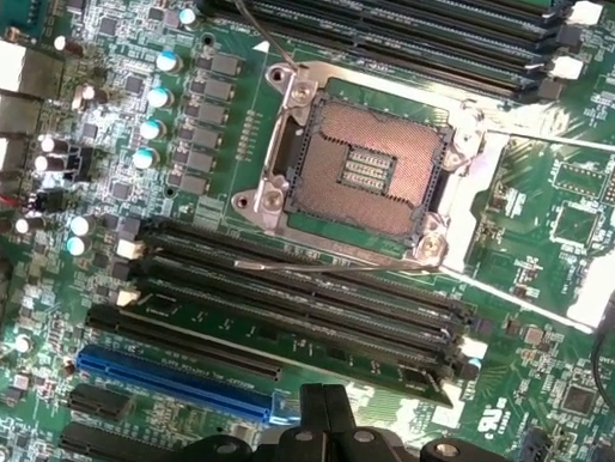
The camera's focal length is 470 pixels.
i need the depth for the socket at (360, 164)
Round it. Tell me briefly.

The socket at (360, 164) sits about 8 inches away.

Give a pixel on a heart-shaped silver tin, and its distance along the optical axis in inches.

There isn't a heart-shaped silver tin in this view.

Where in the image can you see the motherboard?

(523, 224)

